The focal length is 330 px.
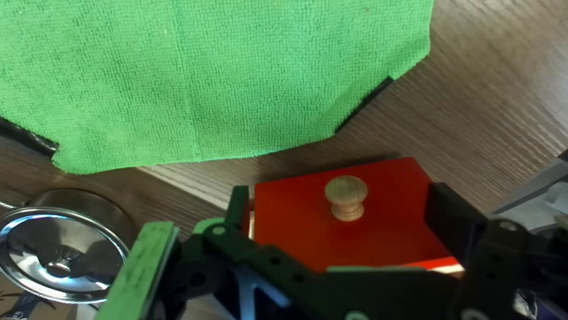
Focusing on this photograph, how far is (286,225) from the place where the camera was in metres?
0.18

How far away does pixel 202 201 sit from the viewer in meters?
0.26

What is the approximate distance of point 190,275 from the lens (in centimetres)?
11.2

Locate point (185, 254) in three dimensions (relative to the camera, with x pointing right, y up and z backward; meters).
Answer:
(-0.033, -0.032, -0.110)

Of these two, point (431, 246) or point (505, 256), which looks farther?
point (431, 246)

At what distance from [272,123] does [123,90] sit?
96 millimetres

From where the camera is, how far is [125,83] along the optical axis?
0.20 m

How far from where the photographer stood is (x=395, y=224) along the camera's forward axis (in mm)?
171

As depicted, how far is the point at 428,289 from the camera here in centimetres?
8.8

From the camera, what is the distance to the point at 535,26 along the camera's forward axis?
0.642ft

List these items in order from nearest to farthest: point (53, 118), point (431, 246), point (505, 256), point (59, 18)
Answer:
point (505, 256) < point (431, 246) < point (59, 18) < point (53, 118)

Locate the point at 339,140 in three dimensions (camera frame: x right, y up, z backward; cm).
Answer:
(3.9, 1.5, -23.3)

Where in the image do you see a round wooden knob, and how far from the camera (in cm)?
(347, 198), 17.4 cm

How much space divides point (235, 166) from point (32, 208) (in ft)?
0.44

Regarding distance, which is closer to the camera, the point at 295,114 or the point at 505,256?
the point at 505,256

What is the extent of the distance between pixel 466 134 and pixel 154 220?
247 millimetres

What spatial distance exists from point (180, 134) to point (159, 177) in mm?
43

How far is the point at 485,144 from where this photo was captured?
239 mm
